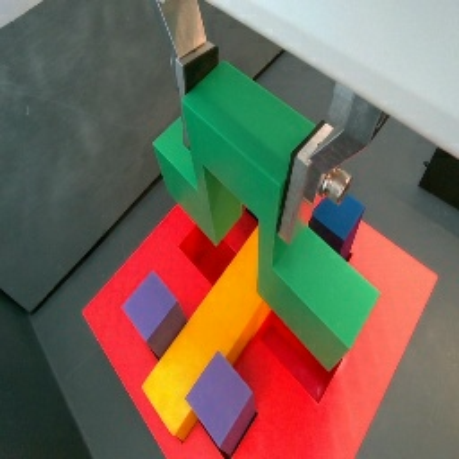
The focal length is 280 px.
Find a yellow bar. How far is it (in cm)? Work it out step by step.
Position in the image: (233, 311)
Edges: (192, 317), (241, 349)
Apparent span = sqrt((241 - 192)^2 + (349 - 317)^2) = 59 px
Real span ≈ 4.3 cm
Distance = focal length * real span / apparent span = 280 * 4.3 / 59 = 20.4 cm
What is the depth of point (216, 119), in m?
0.14
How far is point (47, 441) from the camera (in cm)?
23.9
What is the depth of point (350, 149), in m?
0.10
